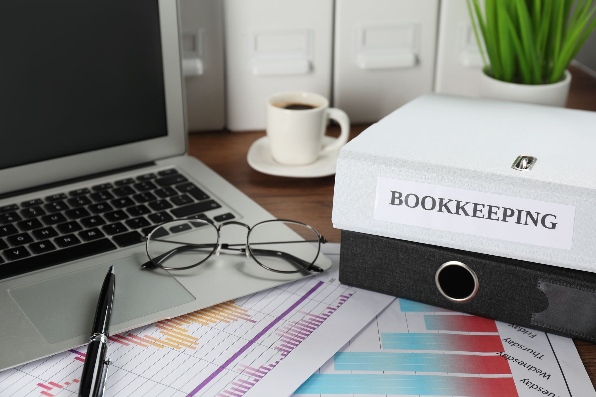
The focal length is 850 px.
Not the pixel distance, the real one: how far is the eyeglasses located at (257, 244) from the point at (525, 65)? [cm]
Approximately 32.4 cm.
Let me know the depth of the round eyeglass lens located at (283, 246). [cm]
Approximately 72.2 cm.
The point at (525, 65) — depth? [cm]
Approximately 82.6 cm.
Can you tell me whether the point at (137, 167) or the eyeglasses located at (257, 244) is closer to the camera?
The eyeglasses located at (257, 244).
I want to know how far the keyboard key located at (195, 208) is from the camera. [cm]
Approximately 76.7 cm.
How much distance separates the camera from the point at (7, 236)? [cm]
Approximately 71.3 cm.
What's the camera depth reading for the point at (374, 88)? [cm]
Approximately 95.3 cm.
